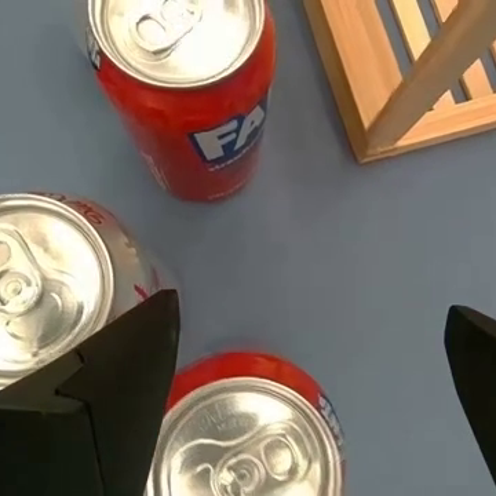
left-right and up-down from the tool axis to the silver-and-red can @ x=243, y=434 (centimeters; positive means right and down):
(-2, +4)
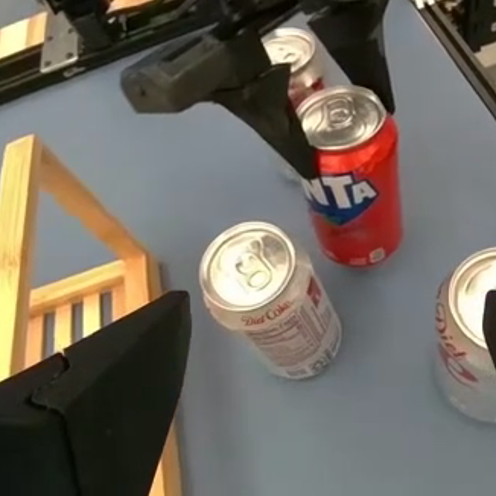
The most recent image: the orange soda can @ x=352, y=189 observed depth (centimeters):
30
